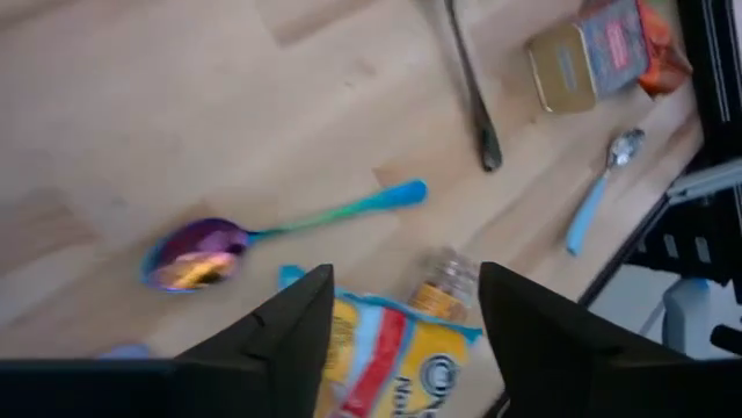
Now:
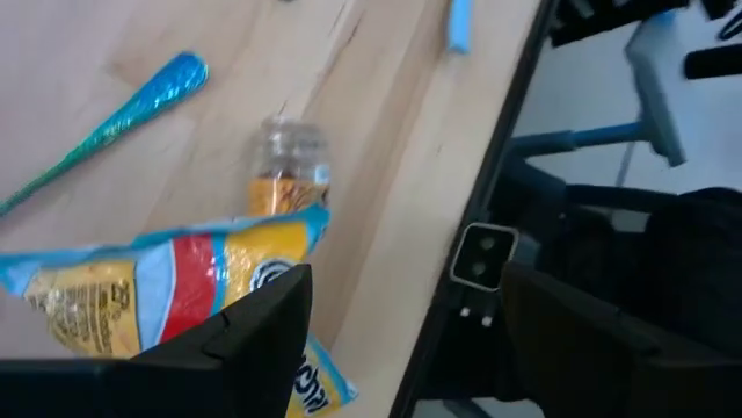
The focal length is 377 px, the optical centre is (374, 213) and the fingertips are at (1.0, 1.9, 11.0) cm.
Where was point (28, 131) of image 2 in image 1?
[319, 188]
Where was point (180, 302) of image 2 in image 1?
[379, 354]
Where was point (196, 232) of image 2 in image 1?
[399, 309]
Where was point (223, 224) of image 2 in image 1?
[417, 312]
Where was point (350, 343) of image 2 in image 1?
out of view
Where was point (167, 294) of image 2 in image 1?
[373, 344]
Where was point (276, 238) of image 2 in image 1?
[447, 339]
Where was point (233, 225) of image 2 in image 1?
[424, 316]
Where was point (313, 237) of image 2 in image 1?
[468, 350]
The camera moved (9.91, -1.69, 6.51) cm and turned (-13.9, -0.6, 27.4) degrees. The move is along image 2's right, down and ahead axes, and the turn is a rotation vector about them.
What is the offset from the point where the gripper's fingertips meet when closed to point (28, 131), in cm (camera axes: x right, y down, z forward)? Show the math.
Match in image 1: (319, 188)
Lens distortion: small
Corrected for the turn = (319, 188) rotated by (13.9, 0.6, -27.4) degrees = (293, 125)
Disparity in x = 293 - 28 = 265 px
Pixels from centre = 293 - 374 = -81 px
Depth = (focal length × move right - pixels from centre × move ahead) / disparity = (377 × 9.91 - (-81) × 6.51) / 265 = (3736.07 - (-527.31)) / 265 = 4263.38 / 265 = 16.1 cm
Right of the camera ≈ -15.0 cm
Down from the camera ≈ -3.5 cm
Offset = (right, down, depth) - fingertips = (-15.0, -3.5, 16.1) - (1.0, 1.9, 11.0) = (-16.0, -5.4, 5.1) cm
Is that point where the fingertips would close? no
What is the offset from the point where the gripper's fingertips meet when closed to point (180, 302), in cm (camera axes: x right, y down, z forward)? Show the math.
Match in image 1: (379, 354)
Lens distortion: small
Corrected for the turn = (379, 354) rotated by (13.9, 0.6, -27.4) degrees = (423, 242)
Disparity in x = 423 - 180 = 243 px
Pixels from centre = 423 - 374 = 49 px
Depth = (focal length × move right - pixels from centre × move ahead) / disparity = (377 × 9.91 - 49 × 6.51) / 243 = (3736.07 - 318.99) / 243 = 3417.08 / 243 = 14.1 cm
Right of the camera = (x - centre x) × depth / focal length = (180 - 374) × 14.1 / 377 = -7.3 cm
Down from the camera = (y - centre y) × depth / focal length = (302 - 213) × 14.1 / 377 = 3.3 cm
Offset = (right, down, depth) - fingertips = (-7.3, 3.3, 14.1) - (1.0, 1.9, 11.0) = (-8.3, 1.4, 3.1) cm
Is that point where the fingertips would close? no
